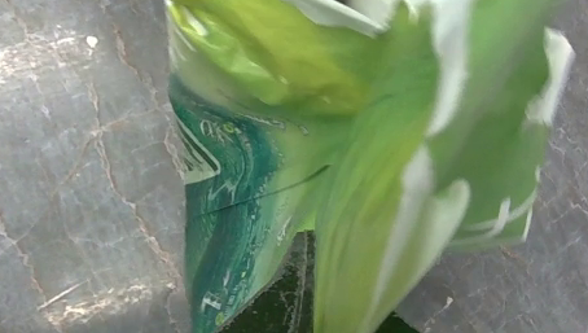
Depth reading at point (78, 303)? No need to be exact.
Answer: 34 cm
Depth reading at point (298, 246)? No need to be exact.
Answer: 13 cm
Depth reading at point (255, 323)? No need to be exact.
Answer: 9 cm
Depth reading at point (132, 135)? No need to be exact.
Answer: 35 cm
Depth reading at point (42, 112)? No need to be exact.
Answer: 34 cm
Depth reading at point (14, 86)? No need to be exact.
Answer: 34 cm
